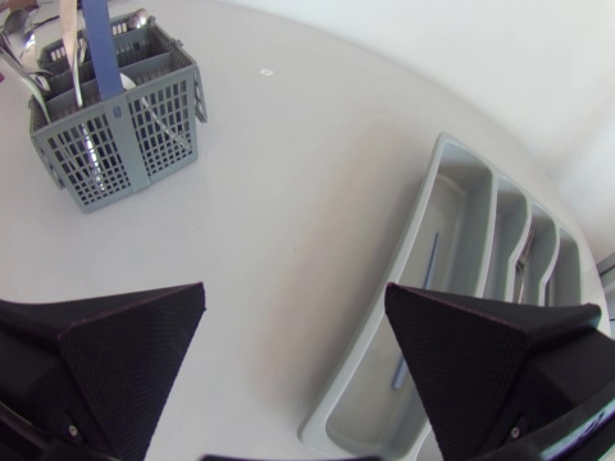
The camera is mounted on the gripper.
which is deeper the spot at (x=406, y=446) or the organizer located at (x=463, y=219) The organizer located at (x=463, y=219)
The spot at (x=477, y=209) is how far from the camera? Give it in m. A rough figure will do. 0.30 m
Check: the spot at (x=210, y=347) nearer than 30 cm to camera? Yes
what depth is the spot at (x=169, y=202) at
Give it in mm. 263 mm
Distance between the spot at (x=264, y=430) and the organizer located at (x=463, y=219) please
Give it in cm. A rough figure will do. 31 cm
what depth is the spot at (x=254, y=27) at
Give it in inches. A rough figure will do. 20 in
